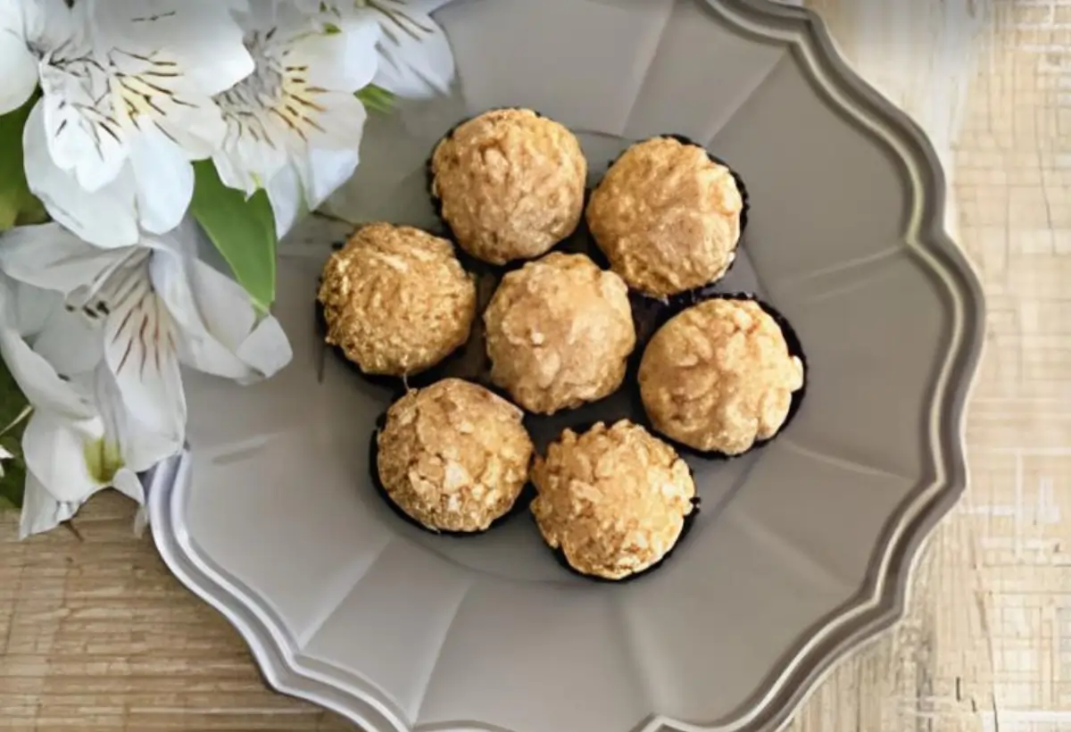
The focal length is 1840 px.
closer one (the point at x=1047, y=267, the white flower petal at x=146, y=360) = white flower petal at x=146, y=360
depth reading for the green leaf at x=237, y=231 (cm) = 36.7
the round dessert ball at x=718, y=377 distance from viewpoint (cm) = 40.5
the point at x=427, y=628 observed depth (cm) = 41.0
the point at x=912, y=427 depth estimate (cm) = 41.1
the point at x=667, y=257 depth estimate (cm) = 41.5
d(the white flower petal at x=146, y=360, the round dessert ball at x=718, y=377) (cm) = 12.3
